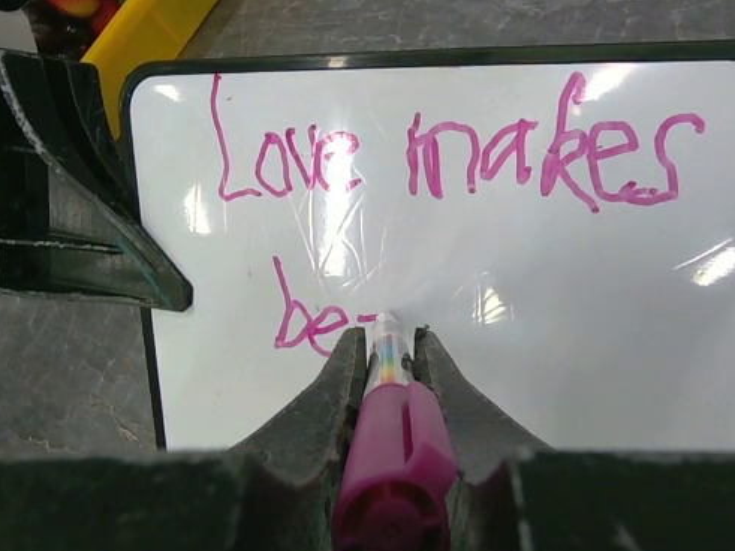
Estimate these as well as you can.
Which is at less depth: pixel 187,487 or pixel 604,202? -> Pixel 187,487
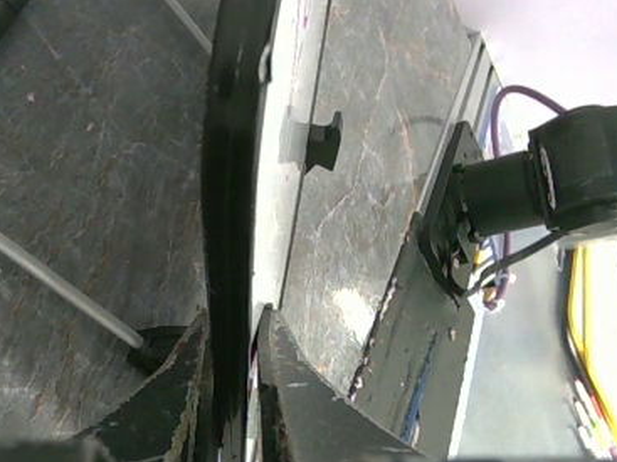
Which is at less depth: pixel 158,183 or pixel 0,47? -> Pixel 0,47
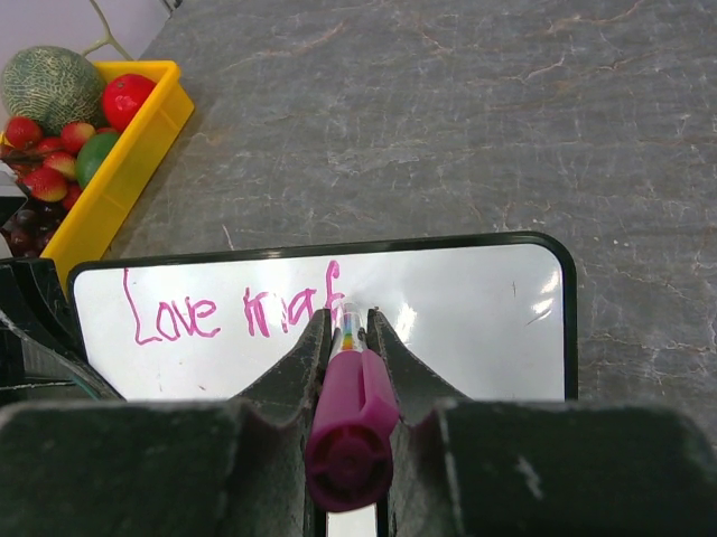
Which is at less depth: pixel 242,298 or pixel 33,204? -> Pixel 242,298
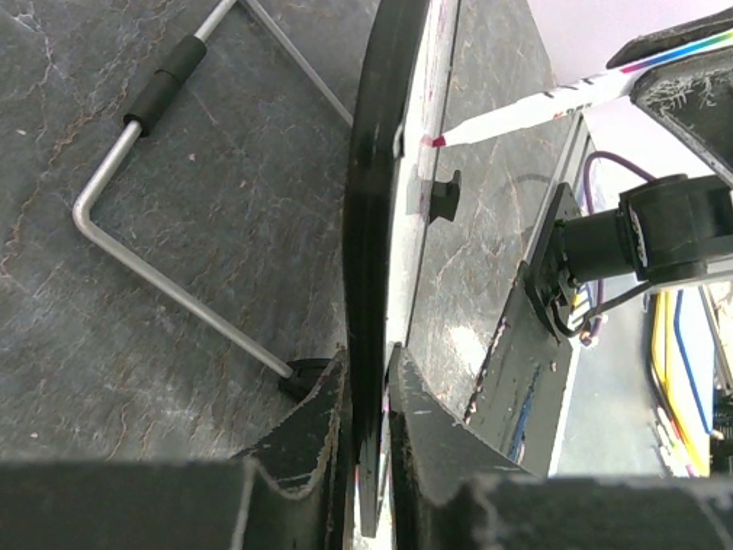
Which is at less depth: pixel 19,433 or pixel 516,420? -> Pixel 19,433
